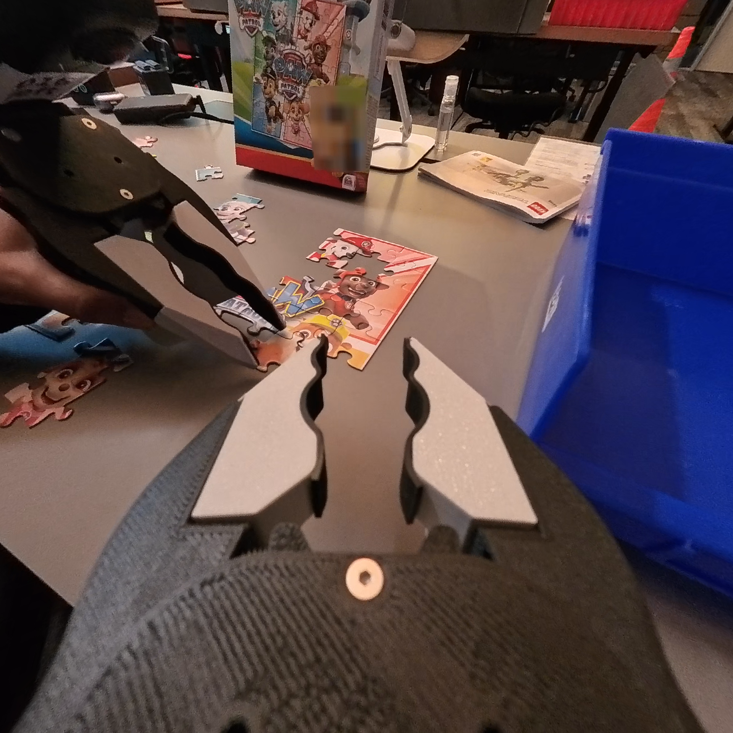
How far into the scene is the point at column 684, row 641, counting from the camera?
Options: 3.1 cm | 13.3 cm | 6.4 cm
Answer:
13.3 cm
Measure the point at column 447, row 12 to the point at column 376, row 403, straight line.
Options: 21.3 cm | 78.3 cm | 40.8 cm
Answer:
40.8 cm
how far away is the point at column 440, row 287 from the camera in this shot
Options: 13.7 cm | 6.6 cm | 28.4 cm
Answer:
28.4 cm
Estimate the real-world distance between the point at column 645, row 407 and the point at column 440, row 287.
Options: 12.3 cm | 17.4 cm
Answer:
17.4 cm
Check if the point at column 570, row 473 is closer to camera than the point at column 264, row 493.
Options: No | Yes
Answer:
No
